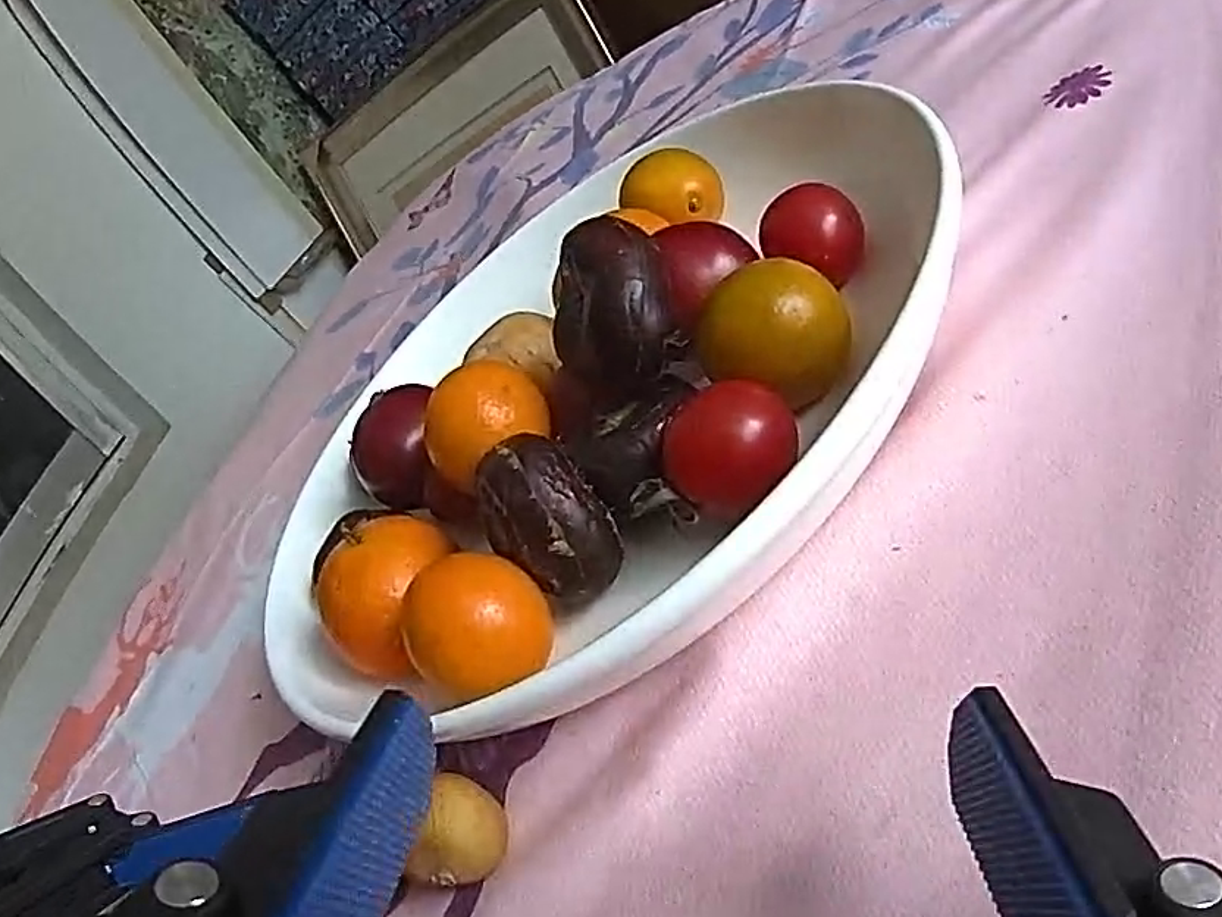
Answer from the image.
- How wide must the gripper open to fit around the dark fruit @ x=545, y=520? A rough figure will do.
- 0.03 meters
- Give the depth of the dark fruit @ x=545, y=520 relative to the camera. A rough figure will do.
- 0.20 meters
- Estimate how far from the lens the white oval bowl @ x=855, y=135 is. A rough figure will do.
- 0.27 meters
- In the actual world, the dark fruit @ x=545, y=520 is how far from the white oval bowl @ x=855, y=135? A rough figure will do.
- 0.16 meters
